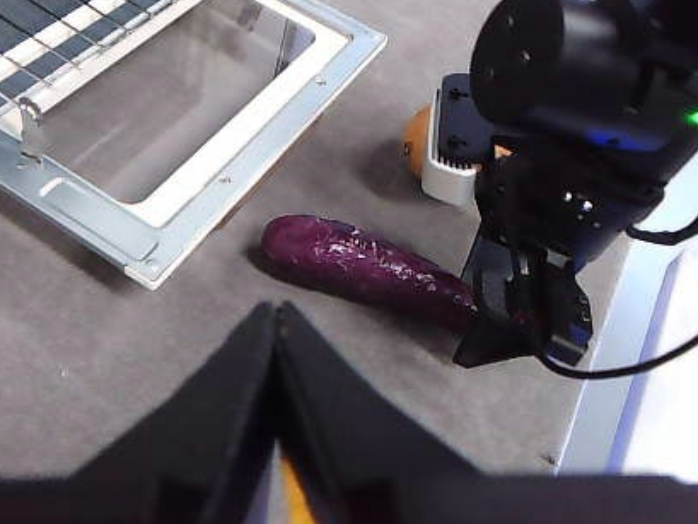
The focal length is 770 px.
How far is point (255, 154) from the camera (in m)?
0.476
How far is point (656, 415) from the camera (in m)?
0.476
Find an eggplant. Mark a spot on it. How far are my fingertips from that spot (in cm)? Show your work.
Where the fingertips would meet: at (280, 357), depth ≈ 12.3 cm
Eggplant: at (331, 256), depth ≈ 45.7 cm
Ahead = object depth − fingertip depth = 45.7 − 12.3 = 33.4 cm
Right of the fingertips ≈ 3.3 cm
Down from the fingertips ≈ 2.1 cm
Straight-line distance = √(ahead² + right² + down²) = √(33.4² + 3.3² + 2.1²) = 33.6 cm
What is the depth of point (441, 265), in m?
0.514
